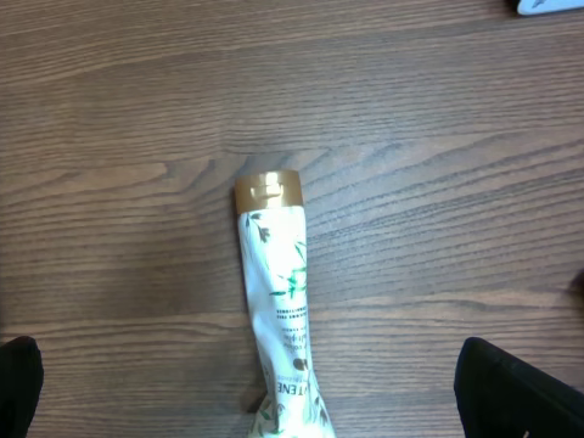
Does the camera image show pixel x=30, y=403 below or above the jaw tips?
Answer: Pixel x=30, y=403 appears below the jaw tips in the camera image.
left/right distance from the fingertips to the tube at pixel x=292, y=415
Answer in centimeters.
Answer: I'd say 3.3cm right.
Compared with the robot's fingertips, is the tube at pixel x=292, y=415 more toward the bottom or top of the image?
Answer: The tube at pixel x=292, y=415 is closer to the bottom edge than the robot's fingertips.
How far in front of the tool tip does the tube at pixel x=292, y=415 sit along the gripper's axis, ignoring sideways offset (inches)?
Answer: Still 4.0in.
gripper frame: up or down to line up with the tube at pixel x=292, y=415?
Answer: Shift down.
